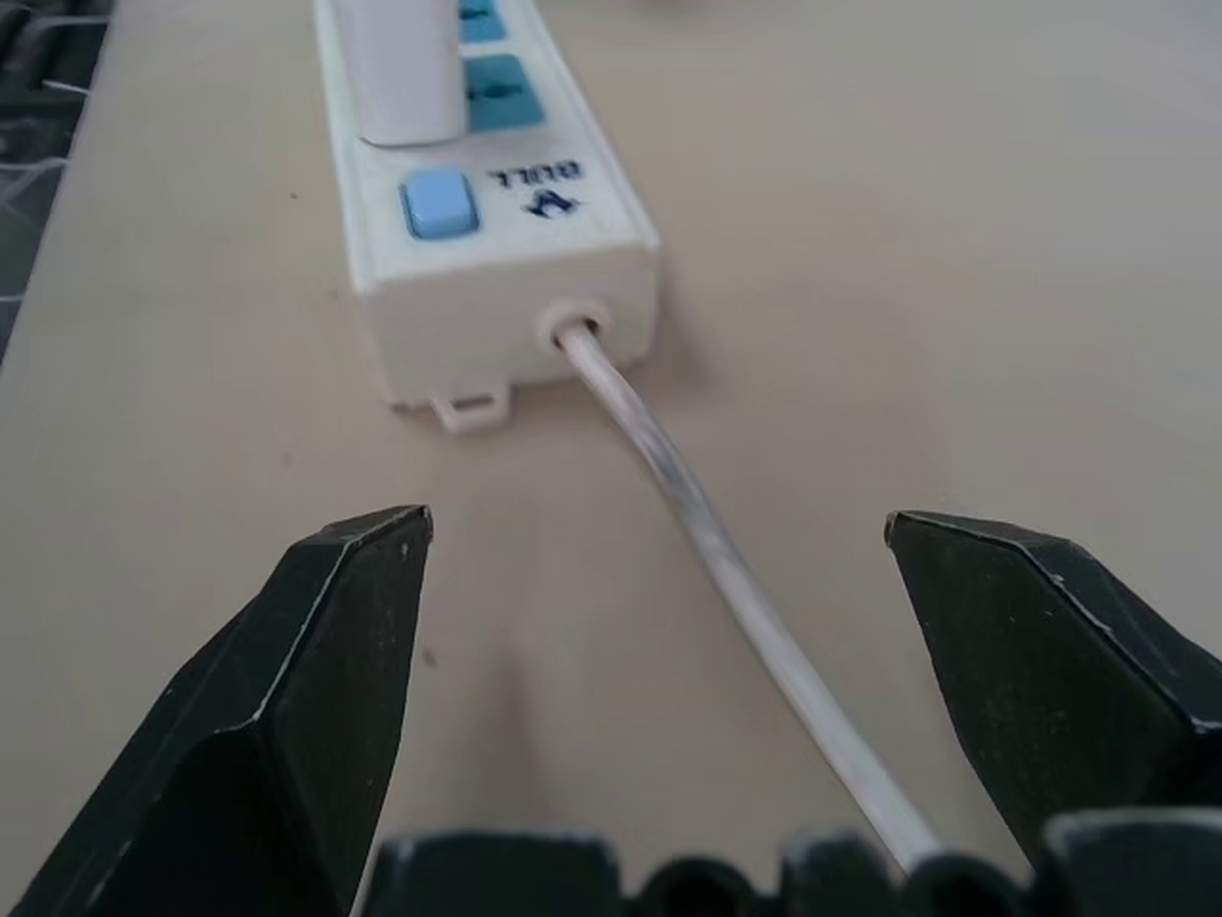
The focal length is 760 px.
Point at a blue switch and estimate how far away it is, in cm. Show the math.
Position in the image: (434, 201)
Opposite edges: (405, 211), (472, 194)
Span in pixels = √((472 - 405)² + (211 - 194)²) = 69 px
Real span ≈ 1.3 cm
Depth = focal length × real span / span in pixels = 760 × 1.3 / 69 = 14.3 cm
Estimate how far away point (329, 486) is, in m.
0.145
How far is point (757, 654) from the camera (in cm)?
12.3
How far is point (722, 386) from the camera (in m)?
0.166
